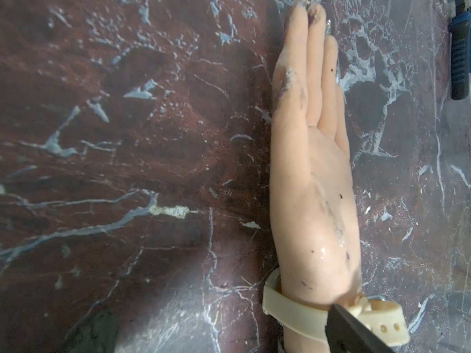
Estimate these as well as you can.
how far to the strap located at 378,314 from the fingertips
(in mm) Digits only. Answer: 80
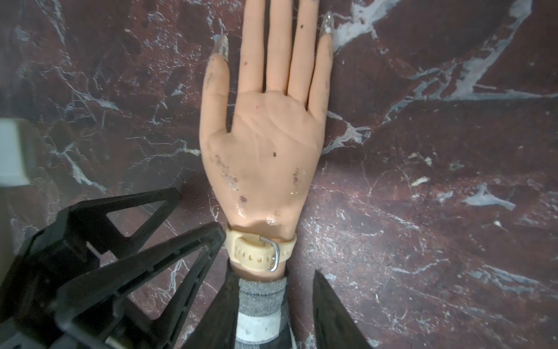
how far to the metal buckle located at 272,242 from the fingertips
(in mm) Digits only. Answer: 42
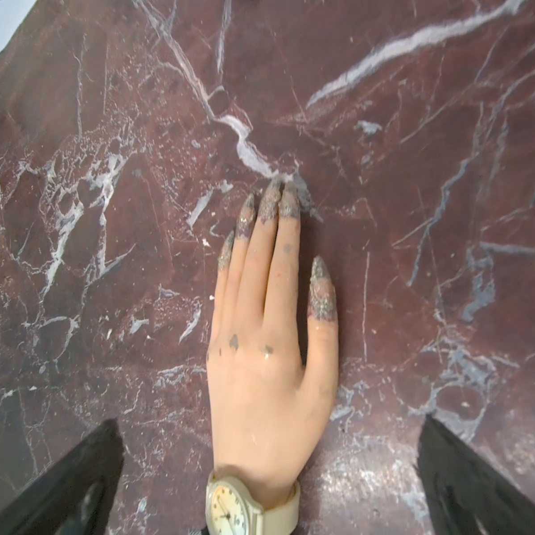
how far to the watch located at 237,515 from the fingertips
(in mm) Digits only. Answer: 95
